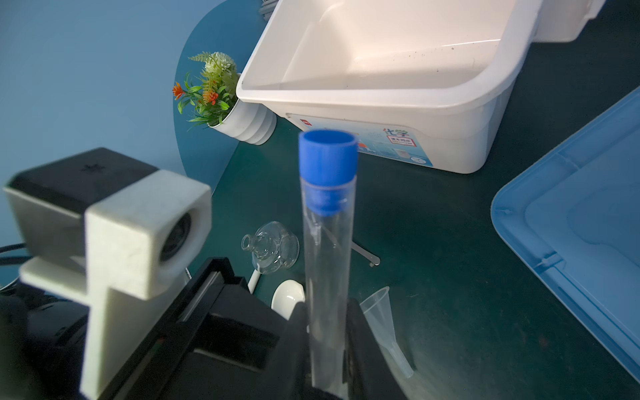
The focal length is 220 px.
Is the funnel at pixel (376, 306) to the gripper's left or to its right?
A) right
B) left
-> A
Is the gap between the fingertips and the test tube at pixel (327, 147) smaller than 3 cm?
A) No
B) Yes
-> A
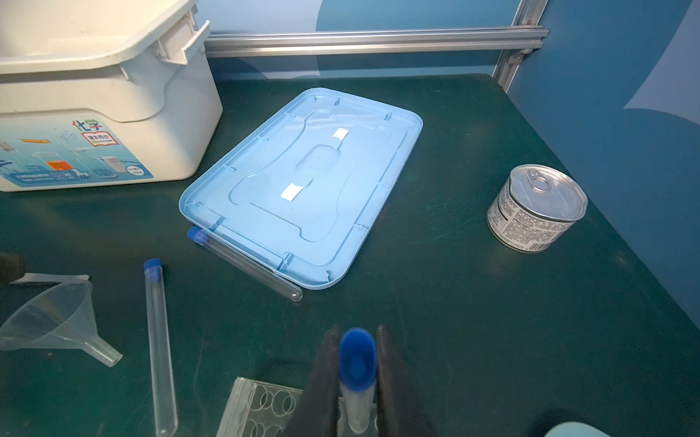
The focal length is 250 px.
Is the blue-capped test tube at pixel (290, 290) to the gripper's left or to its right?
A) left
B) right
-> A
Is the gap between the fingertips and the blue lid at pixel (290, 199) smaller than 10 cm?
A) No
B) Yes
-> A
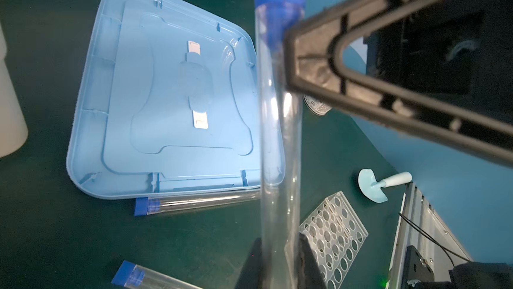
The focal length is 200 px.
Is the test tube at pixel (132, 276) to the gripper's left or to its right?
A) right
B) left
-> B
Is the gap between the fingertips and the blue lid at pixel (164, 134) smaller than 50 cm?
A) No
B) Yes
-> B
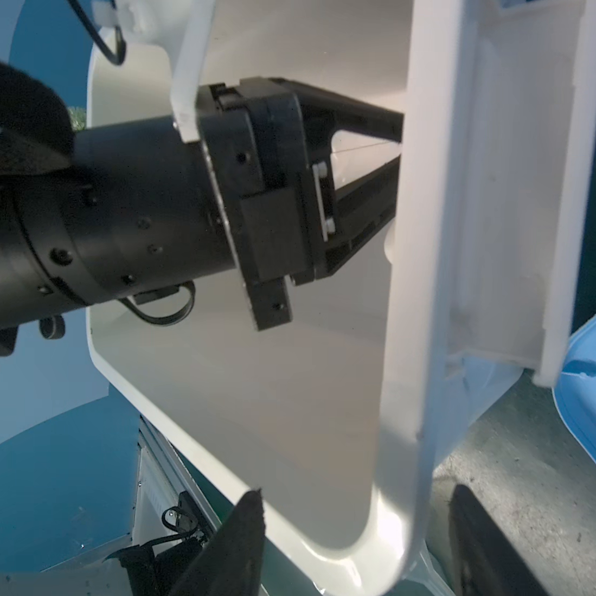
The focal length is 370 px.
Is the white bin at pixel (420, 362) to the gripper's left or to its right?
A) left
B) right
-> B
